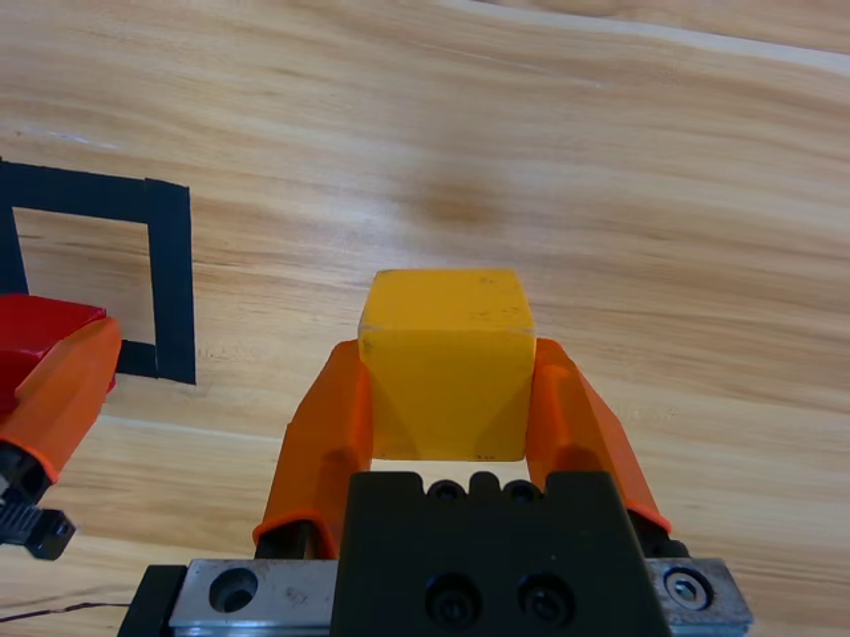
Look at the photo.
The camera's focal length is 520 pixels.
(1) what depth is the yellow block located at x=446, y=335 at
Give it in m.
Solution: 0.122 m
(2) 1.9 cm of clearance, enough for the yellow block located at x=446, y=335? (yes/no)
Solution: no
